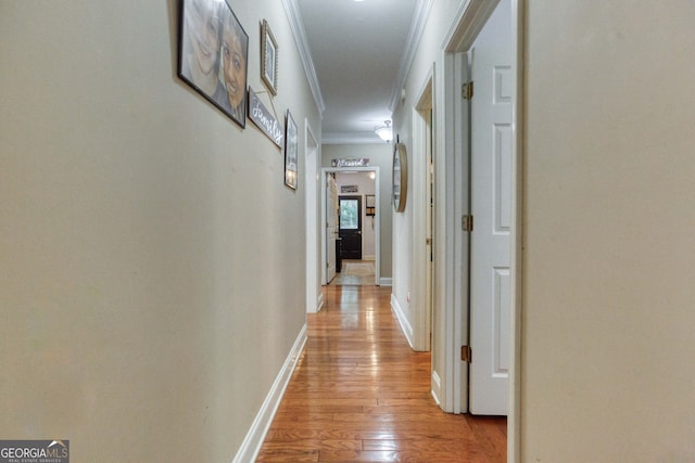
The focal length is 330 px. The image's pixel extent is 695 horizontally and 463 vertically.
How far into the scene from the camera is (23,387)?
1.60ft

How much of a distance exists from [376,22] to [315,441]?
2803mm

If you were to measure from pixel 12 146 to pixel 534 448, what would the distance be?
136cm

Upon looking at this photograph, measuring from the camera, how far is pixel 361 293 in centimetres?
511

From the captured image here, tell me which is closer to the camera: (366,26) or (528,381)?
(528,381)

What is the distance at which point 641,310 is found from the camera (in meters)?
0.61

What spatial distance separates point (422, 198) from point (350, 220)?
7.88 metres

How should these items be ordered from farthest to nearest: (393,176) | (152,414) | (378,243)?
(378,243) → (393,176) → (152,414)

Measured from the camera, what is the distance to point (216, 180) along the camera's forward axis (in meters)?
1.14

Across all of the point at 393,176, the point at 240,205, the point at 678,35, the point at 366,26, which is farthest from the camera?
the point at 393,176

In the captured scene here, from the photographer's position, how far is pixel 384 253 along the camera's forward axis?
5.86 meters

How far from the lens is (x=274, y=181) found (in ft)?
6.37

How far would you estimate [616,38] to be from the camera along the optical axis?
0.66 m

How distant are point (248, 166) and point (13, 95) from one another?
1.01m

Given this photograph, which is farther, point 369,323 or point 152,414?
point 369,323

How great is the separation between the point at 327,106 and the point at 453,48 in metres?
2.74

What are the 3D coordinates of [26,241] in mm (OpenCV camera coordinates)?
(-476, 14, 487)

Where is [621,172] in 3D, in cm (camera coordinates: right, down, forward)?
(54, -12, 65)

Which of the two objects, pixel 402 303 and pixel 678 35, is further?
pixel 402 303

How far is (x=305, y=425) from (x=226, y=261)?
105cm

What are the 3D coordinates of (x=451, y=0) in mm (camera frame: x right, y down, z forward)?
(541, -1206, 1711)

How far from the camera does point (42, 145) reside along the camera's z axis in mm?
505

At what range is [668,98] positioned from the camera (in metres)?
0.55
